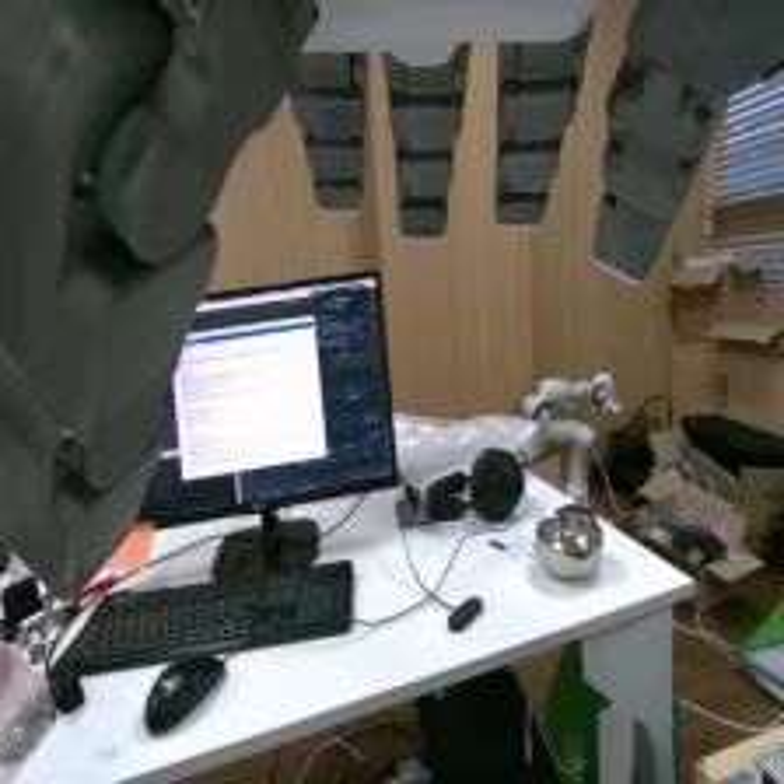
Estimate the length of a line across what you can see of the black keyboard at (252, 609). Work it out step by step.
Actual size ~ 44.1 cm
Opposite edges: (77, 638), (350, 594)
Size in pixels = sqrt((350 - 77)**2 + (638 - 594)**2) = 277 px
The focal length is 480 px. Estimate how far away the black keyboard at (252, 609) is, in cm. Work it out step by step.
Distance from the camera = focal length * actual size / size in pixels = 480 * 44.1 / 277 = 76.4 cm
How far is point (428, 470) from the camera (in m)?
1.074
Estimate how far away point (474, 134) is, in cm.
254.1
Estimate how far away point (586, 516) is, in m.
0.841
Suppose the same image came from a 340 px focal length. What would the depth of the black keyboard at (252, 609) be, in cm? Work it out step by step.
Distance from the camera = focal length * actual size / size in pixels = 340 * 44.1 / 277 = 54.1 cm
